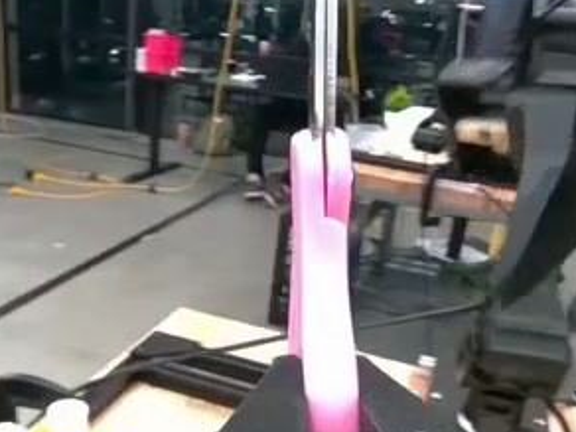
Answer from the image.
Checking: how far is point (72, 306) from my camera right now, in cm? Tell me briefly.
Seen from the camera, point (72, 306) lies at a depth of 270.7cm.
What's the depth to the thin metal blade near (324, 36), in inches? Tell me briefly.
The depth of the thin metal blade near (324, 36) is 4.0in.
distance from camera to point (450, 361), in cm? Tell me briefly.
Point (450, 361) has a depth from the camera of 74.8cm.
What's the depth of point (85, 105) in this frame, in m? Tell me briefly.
The z-distance from the camera to point (85, 105) is 5.681m.
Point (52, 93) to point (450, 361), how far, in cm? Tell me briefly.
The 3D distance between point (52, 93) and point (450, 361) comes to 562.5cm.
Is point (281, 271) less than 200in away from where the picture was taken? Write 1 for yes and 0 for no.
1
